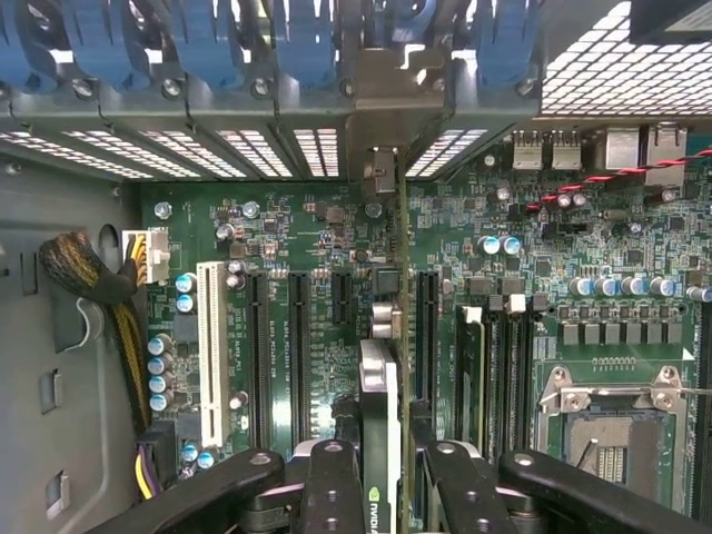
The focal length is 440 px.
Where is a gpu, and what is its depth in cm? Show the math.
Pixel: (381, 446)
Edge pixels: (362, 437), (399, 436)
Apparent size = √((399 - 362)² + (437 - 436)²) = 37 px
True size ≈ 1.2 cm
Distance from the camera = focal length · true size / apparent size = 440 · 1.2 / 37 = 14.3 cm
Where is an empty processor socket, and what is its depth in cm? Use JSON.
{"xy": [605, 428], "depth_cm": 21.8}
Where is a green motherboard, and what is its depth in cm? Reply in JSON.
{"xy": [300, 239], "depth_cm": 21.1}
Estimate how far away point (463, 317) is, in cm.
20.4
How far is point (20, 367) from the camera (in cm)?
14.0
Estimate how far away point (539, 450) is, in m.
0.219
